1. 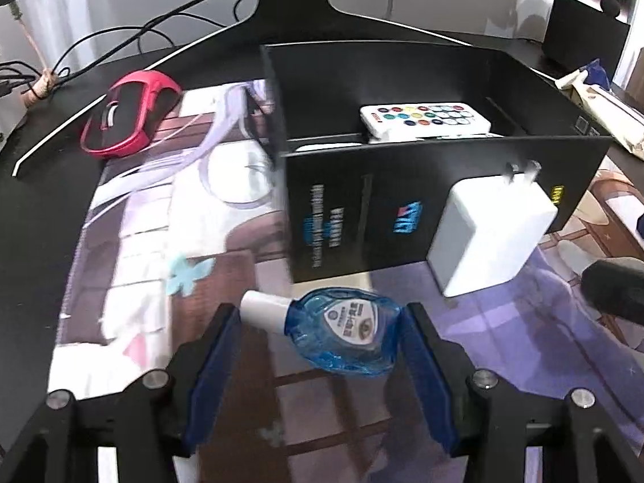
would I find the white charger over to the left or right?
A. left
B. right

B

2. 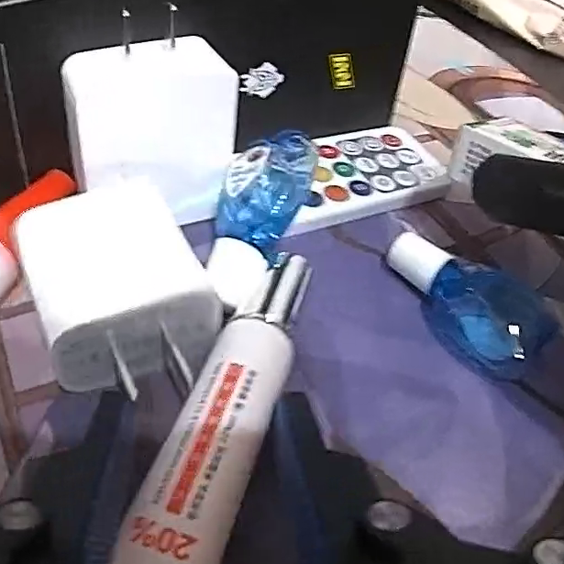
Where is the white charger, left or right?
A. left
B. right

A

